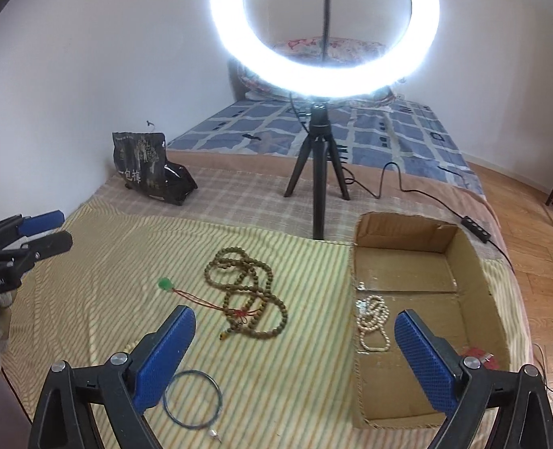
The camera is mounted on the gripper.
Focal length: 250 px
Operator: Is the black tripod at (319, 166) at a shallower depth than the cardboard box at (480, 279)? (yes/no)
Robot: No.
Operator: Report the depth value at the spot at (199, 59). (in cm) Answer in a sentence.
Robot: The distance from the camera to the spot at (199, 59) is 79.9 cm.
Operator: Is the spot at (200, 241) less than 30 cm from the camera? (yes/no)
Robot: No.
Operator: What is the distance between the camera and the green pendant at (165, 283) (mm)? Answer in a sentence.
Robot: The distance from the camera to the green pendant at (165, 283) is 329 mm.
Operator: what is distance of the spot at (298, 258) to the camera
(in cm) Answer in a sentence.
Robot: The spot at (298, 258) appears at a camera distance of 34.8 cm.
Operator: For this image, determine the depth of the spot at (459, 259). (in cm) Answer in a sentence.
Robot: The distance from the camera to the spot at (459, 259) is 28.2 cm.
